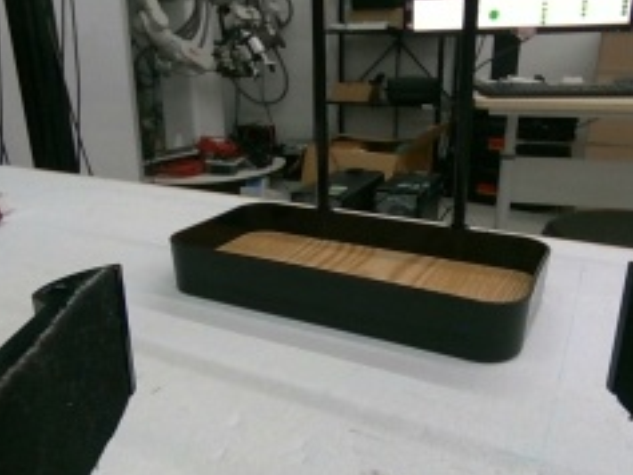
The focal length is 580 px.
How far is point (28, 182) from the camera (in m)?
0.607
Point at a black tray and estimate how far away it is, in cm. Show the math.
Location: (345, 305)
Opposite edges: (172, 252), (532, 303)
Span in the image = sqrt((532 - 172)^2 + (303 - 252)^2) = 364 px
True span: about 18.8 cm
Depth = focal length * true span / span in the image = 580 * 18.8 / 364 = 30.0 cm
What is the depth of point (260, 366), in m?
0.257
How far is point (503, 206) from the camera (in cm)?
187.4
